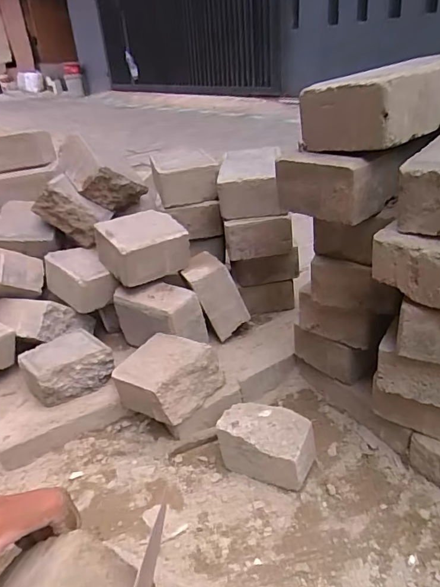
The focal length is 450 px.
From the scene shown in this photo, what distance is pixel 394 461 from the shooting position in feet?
1.796

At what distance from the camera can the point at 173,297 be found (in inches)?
26.87

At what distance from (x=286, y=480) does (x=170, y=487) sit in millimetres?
150

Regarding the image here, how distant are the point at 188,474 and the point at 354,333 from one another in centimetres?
28.4

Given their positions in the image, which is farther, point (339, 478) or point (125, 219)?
point (125, 219)

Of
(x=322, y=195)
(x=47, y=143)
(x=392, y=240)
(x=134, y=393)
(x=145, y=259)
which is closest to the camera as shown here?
(x=392, y=240)

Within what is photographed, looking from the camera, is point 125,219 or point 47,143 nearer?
point 125,219

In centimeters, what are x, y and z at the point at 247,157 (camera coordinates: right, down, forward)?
(4.9, -23.4, 79.0)

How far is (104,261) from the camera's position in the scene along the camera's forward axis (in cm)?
69.8

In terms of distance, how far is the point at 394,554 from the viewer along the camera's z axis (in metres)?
0.455

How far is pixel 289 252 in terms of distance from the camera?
0.717 metres

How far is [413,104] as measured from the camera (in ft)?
1.352

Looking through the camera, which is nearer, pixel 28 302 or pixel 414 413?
pixel 414 413

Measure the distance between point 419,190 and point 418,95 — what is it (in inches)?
3.83

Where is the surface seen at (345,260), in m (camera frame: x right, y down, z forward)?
(0.144, -0.037, 0.513)

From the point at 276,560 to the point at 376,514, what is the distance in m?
0.126

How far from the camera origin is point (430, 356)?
0.438 metres

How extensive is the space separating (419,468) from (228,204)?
445 millimetres

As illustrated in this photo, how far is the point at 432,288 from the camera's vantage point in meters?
0.399

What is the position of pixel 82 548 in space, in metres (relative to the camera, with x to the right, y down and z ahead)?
(-0.095, 0.177, 0.310)

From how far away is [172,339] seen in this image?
66.2cm

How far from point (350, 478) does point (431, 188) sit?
358 mm

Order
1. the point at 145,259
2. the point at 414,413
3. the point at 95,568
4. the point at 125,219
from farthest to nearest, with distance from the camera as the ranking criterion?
the point at 125,219 → the point at 145,259 → the point at 414,413 → the point at 95,568
